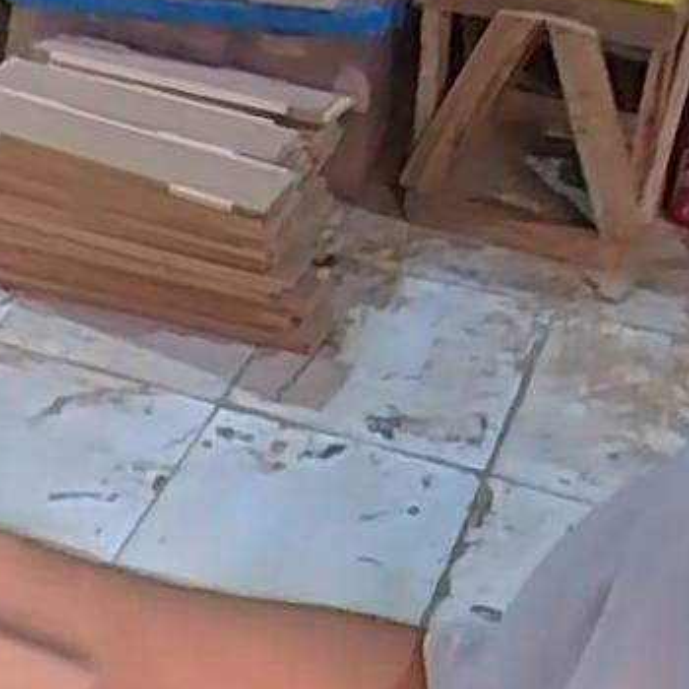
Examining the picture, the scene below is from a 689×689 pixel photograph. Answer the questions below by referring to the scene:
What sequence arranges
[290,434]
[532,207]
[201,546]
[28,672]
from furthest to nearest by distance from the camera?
1. [532,207]
2. [290,434]
3. [201,546]
4. [28,672]

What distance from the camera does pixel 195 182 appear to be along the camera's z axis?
1319 millimetres

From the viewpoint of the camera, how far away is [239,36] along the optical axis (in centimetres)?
152.1

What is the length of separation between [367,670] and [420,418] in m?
0.920

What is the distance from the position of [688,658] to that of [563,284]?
1336 millimetres

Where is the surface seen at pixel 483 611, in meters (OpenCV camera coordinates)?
(0.128, 0.247, 1.183)

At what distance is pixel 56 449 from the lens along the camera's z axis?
1325mm

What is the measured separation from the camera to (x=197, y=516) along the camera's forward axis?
1.265 metres

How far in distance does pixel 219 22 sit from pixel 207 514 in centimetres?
60.0

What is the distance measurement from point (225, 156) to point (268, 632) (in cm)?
95.3

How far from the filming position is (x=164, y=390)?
4.589ft

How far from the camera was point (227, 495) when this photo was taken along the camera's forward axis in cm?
129.0

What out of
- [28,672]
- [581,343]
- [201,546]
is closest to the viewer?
[28,672]

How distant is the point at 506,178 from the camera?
5.654 ft

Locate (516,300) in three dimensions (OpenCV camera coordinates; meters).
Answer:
(0.207, -0.053, 1.562)

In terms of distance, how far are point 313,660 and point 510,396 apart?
38.68 inches

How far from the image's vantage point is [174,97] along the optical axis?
1473 millimetres

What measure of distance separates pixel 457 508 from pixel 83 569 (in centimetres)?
84.5

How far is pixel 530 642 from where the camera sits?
36.8 centimetres

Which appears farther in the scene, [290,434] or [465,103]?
[465,103]

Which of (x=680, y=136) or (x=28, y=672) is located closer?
(x=28, y=672)

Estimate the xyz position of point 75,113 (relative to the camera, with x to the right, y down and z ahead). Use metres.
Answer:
(-0.302, -0.259, 1.429)

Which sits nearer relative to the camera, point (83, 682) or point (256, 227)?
point (83, 682)
